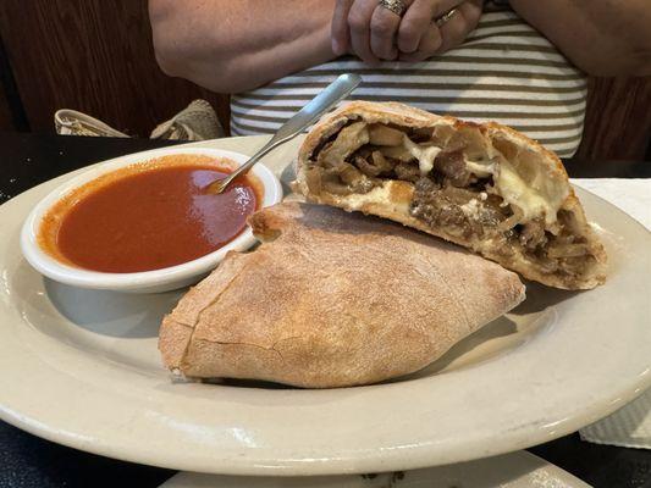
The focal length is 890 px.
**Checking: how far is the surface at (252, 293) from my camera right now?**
36.7 centimeters.

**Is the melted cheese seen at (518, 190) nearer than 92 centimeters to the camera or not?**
Yep.

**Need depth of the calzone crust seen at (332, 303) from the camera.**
36.1 centimeters.

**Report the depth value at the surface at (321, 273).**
37.1 centimeters.

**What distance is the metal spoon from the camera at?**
50.3 centimeters.

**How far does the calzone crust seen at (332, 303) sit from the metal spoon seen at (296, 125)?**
17.0 centimeters.

